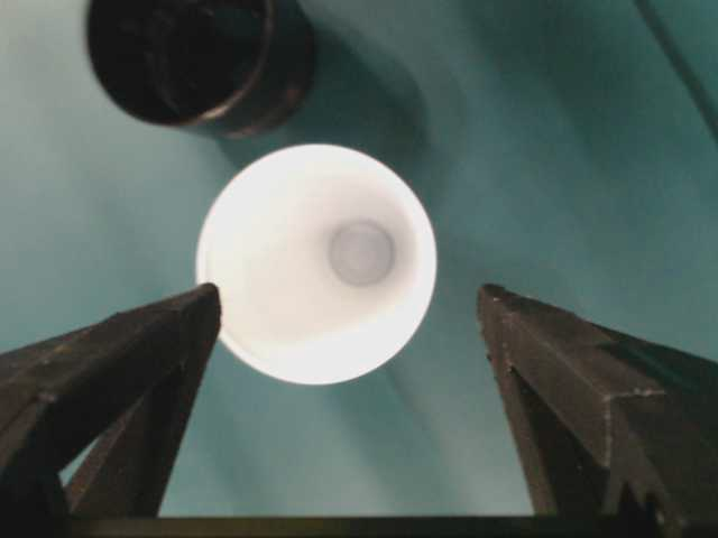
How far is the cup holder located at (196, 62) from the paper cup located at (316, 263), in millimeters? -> Around 99 millimetres, point to point.
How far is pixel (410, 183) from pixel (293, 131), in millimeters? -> ~56 millimetres
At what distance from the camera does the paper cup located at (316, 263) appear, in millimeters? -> Roughly 294 millimetres from the viewpoint.
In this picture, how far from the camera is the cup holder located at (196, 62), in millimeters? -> Roughly 293 millimetres from the viewpoint.
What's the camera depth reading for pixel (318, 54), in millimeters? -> 296 millimetres from the camera.
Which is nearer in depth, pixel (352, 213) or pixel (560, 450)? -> Pixel (560, 450).
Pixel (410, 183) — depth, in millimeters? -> I'd say 292 millimetres.
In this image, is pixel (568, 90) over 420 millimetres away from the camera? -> no
